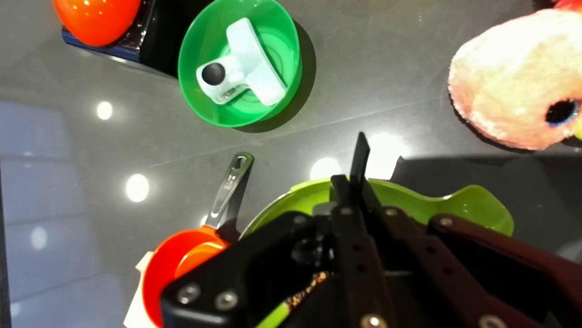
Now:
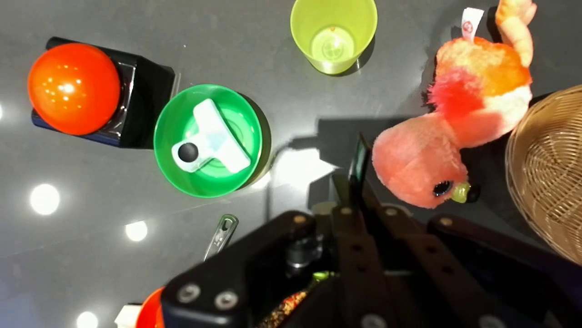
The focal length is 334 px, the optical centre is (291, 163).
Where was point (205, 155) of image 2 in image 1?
[234, 79]
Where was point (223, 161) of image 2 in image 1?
[257, 93]
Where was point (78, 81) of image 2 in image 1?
out of view
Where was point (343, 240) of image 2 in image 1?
on the gripper
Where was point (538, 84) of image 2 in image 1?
out of view
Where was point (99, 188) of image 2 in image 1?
[131, 125]
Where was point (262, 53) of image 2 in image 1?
out of view
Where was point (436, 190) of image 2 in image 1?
[551, 116]
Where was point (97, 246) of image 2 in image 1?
[124, 187]
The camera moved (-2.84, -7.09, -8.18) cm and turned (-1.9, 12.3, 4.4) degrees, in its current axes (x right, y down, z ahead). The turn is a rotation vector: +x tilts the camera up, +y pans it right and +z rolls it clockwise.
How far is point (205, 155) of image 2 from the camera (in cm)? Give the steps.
Same point in image 1: (234, 79)
Lens distortion: small
Without the rotation = (234, 79) rotated by (1.9, -12.3, -4.4) degrees = (148, 69)
Shift in y = 69 − 155 = -86 px
Pixels from centre = 69 − 163 = -94 px
Depth = (focal length × move down − pixels from centre × move ahead) ÷ shift = (334 × (-7.09) − (-94) × (-8.18)) ÷ (-86) = (-2368.06 − 768.92) ÷ (-86) = -3136.98 ÷ (-86) = 36.5 cm
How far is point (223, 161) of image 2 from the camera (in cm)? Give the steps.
Same point in image 1: (257, 93)
Lens distortion: small
Without the rotation = (257, 93) rotated by (1.9, -12.3, -4.4) degrees = (175, 83)
Shift in y = 83 − 161 = -78 px
Pixels from centre = 83 − 163 = -80 px
Depth = (focal length × move down − pixels from centre × move ahead) ÷ shift = (334 × (-7.09) − (-80) × (-8.18)) ÷ (-78) = (-2368.06 − 654.4) ÷ (-78) = -3022.46 ÷ (-78) = 38.7 cm
